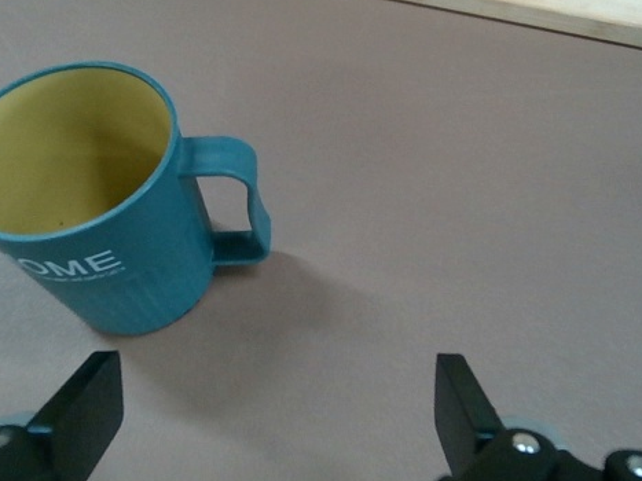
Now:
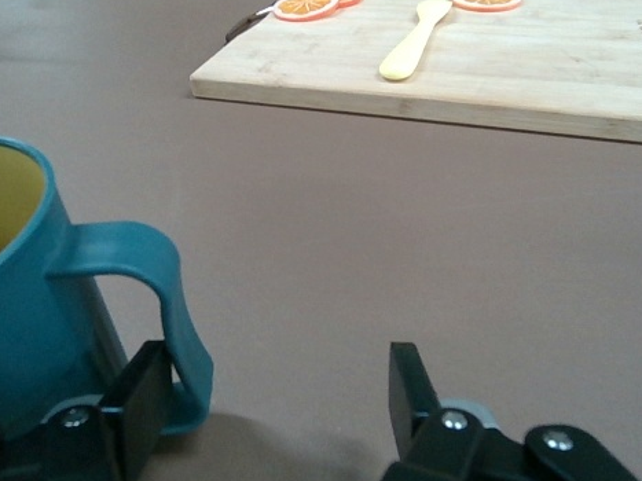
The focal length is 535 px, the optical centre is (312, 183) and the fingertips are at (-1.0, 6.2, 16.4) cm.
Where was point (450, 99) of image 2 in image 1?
out of view
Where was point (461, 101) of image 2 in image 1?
out of view
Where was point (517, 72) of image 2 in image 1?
out of view
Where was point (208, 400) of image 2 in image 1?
[269, 246]
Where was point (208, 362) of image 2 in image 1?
[268, 221]
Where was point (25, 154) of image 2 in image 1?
[144, 82]
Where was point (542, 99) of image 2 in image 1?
out of view
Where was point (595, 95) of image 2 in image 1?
out of view
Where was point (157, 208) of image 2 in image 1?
[206, 84]
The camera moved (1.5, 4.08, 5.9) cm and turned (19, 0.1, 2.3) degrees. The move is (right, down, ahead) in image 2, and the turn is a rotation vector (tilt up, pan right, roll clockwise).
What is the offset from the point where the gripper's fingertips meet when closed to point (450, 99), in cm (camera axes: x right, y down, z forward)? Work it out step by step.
Same point in image 1: out of view, so can't triangulate
Estimated depth ≈ 32.2 cm
Right of the camera = (x − centre x) × depth / focal length = (450 − 312) × 32.2 / 535 = 8.3 cm
Down from the camera = (y − centre y) × depth / focal length = (99 − 183) × 32.2 / 535 = -5.1 cm
From the fingertips = (right, down, depth) − fingertips = (8.3, -5.1, 32.2) − (-1.0, 6.2, 16.4) = (9.3, -11.3, 15.8) cm
If I closed now, would that point be between the fingertips? no
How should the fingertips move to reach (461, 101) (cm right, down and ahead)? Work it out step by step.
Same point in image 1: out of view, so can't triangulate
Estimated depth ≈ 32.0 cm
Right of the camera = (x − centre x) × depth / focal length = (461 − 312) × 32.0 / 535 = 8.9 cm
Down from the camera = (y − centre y) × depth / focal length = (101 − 183) × 32.0 / 535 = -4.9 cm
From the fingertips = (right, down, depth) − fingertips = (8.9, -4.9, 32.0) − (-1.0, 6.2, 16.4) = (9.9, -11.1, 15.6) cm
If I closed now, would that point be between the fingertips? no
